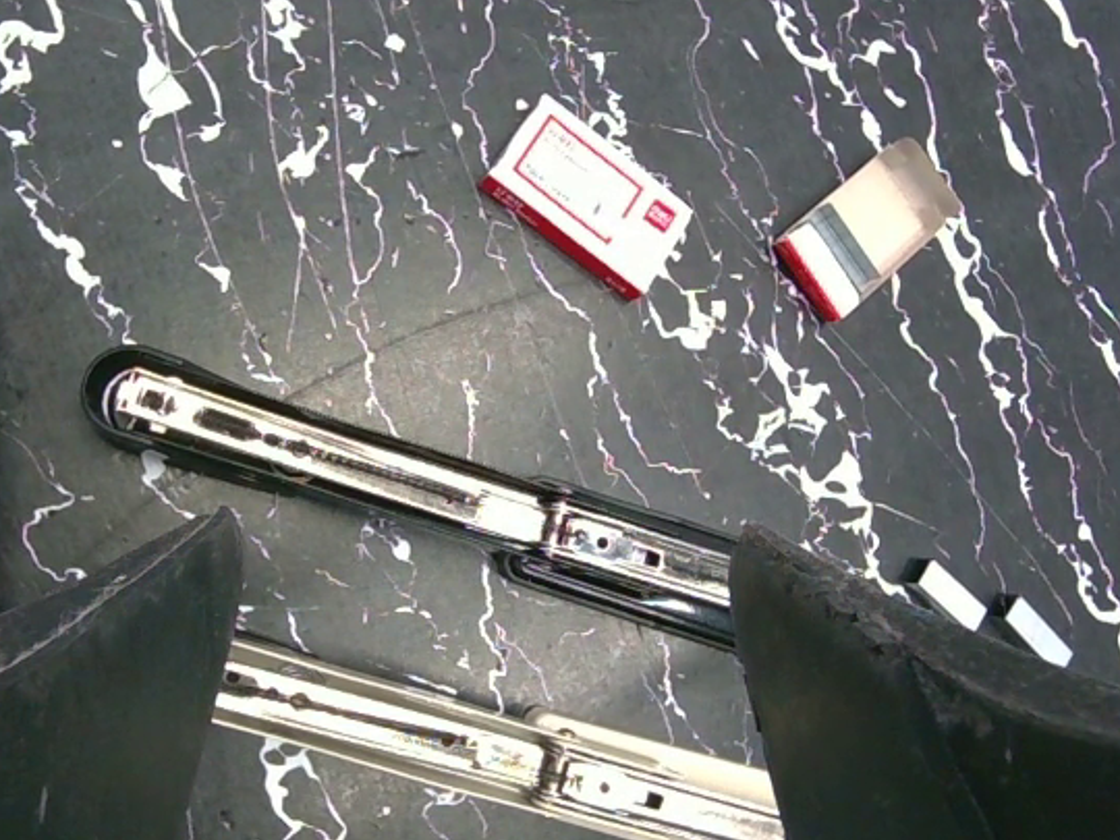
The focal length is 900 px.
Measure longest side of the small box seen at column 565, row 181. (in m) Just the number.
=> 0.068
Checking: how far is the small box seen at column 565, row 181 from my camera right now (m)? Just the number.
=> 0.310
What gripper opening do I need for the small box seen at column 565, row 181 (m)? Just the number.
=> 0.042
